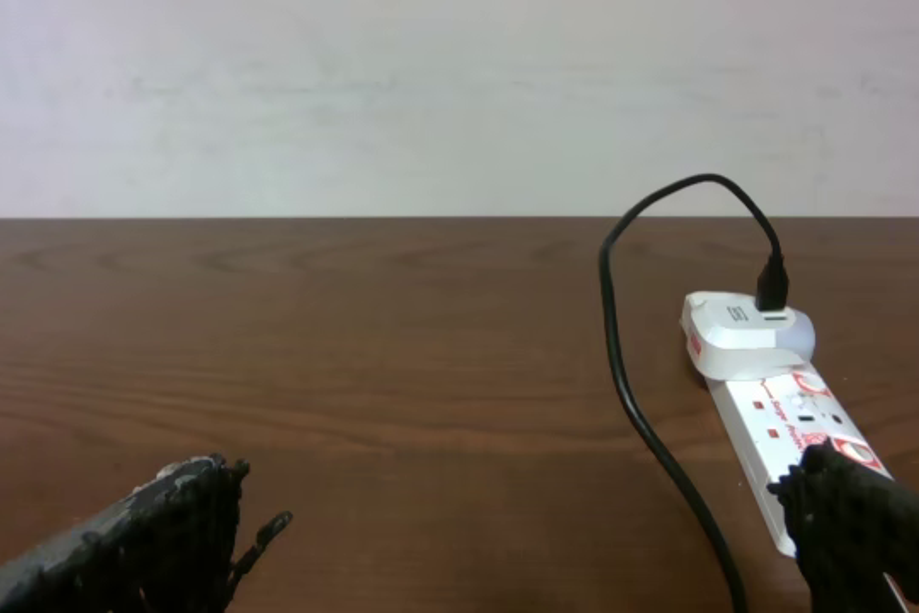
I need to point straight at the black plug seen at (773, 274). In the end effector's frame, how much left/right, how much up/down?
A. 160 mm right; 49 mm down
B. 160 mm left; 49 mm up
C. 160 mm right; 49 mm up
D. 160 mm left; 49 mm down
A
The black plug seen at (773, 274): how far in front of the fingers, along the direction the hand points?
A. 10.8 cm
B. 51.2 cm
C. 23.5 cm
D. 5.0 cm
C
